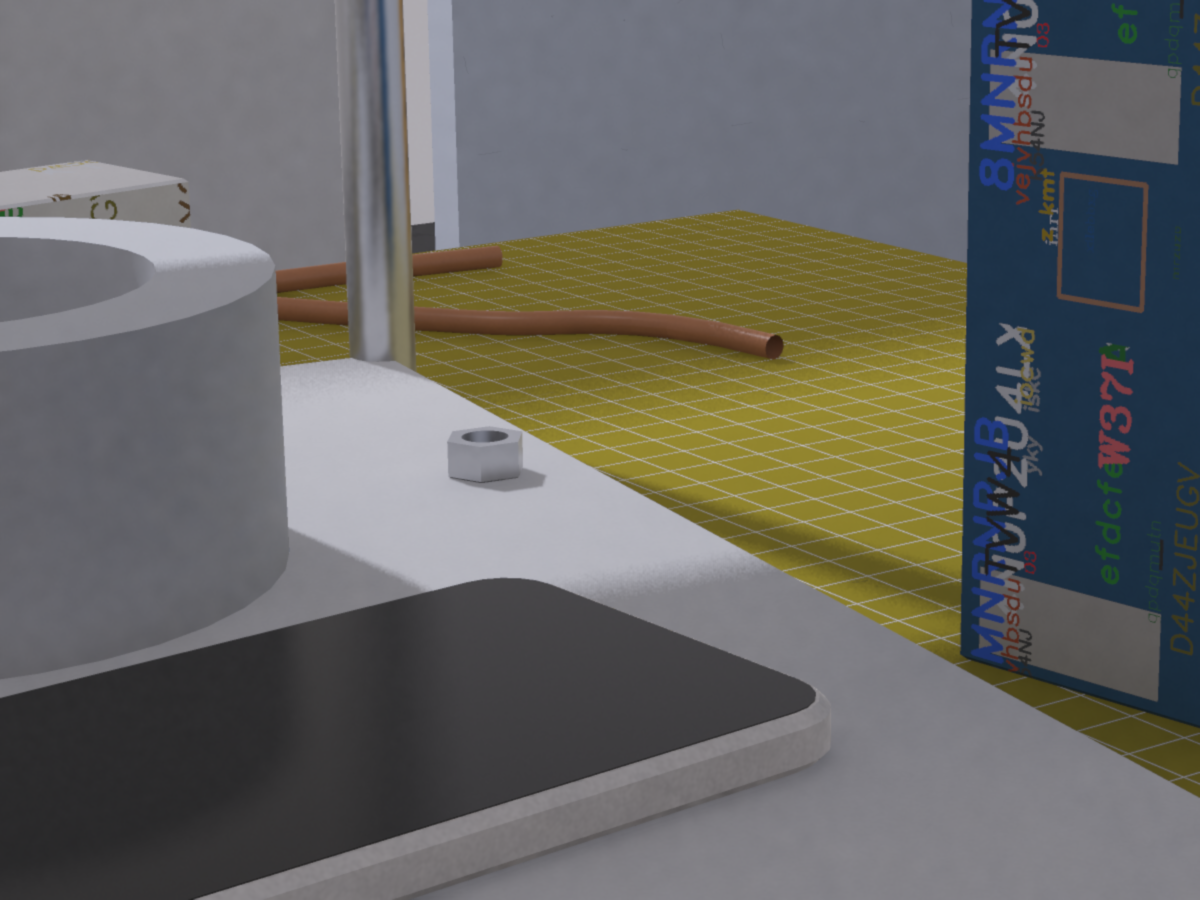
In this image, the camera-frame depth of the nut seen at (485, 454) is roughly 48.8 cm.
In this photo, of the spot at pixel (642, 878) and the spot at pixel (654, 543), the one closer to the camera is the spot at pixel (642, 878).
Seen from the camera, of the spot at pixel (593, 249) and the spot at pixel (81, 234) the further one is the spot at pixel (593, 249).
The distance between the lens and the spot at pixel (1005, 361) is 41.8 cm.
